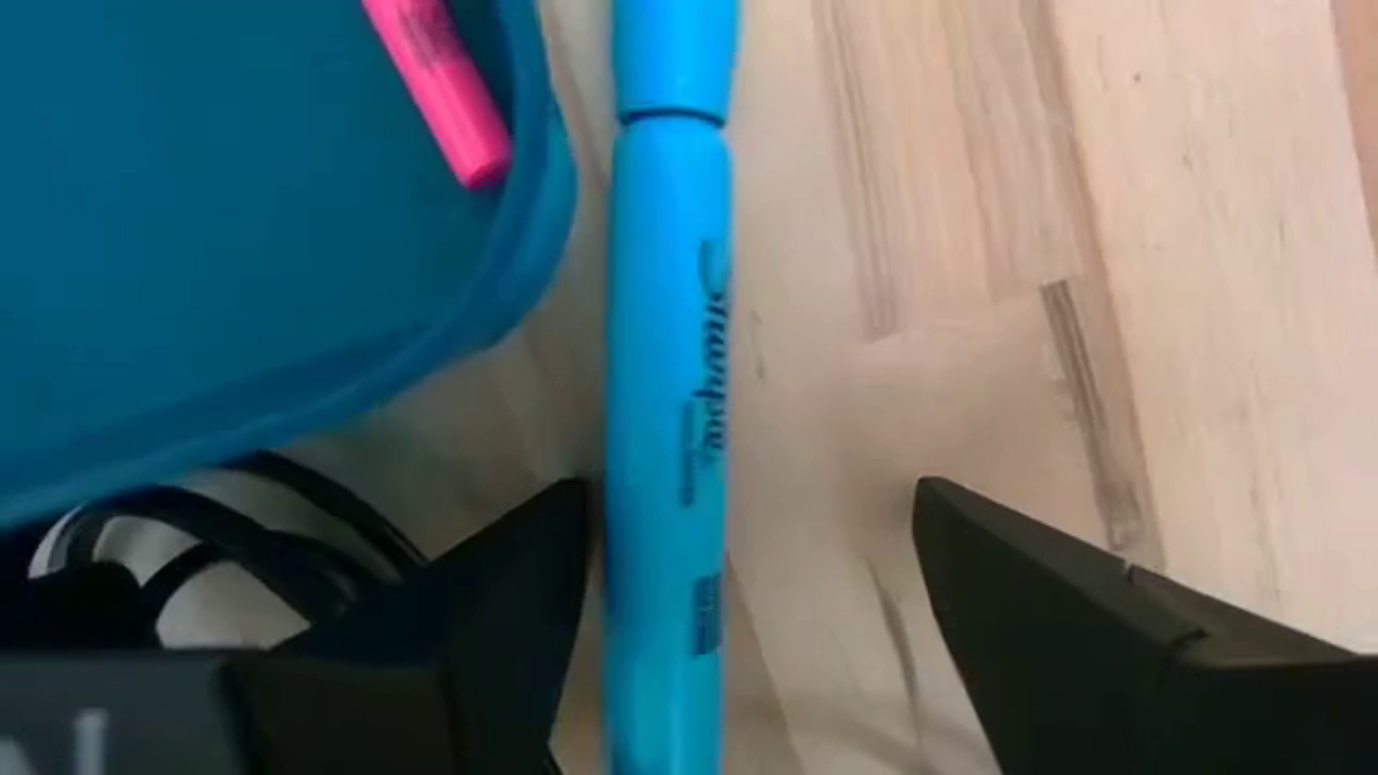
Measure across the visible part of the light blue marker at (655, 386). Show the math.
Physical span ~ 1.5 cm
Edge pixels: (607, 386), (726, 388)
Apparent span = sqrt((726 - 607)**2 + (388 - 386)**2) = 119 px
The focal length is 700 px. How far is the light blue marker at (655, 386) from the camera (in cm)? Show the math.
Distance from the camera = focal length * physical span / apparent span = 700 * 1.5 / 119 = 8.8 cm
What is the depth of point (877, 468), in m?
0.108
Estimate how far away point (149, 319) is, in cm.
9.7
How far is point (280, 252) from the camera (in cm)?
9.7
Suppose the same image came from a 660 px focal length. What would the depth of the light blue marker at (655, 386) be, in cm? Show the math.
Distance from the camera = focal length * physical span / apparent span = 660 * 1.5 / 119 = 8.3 cm
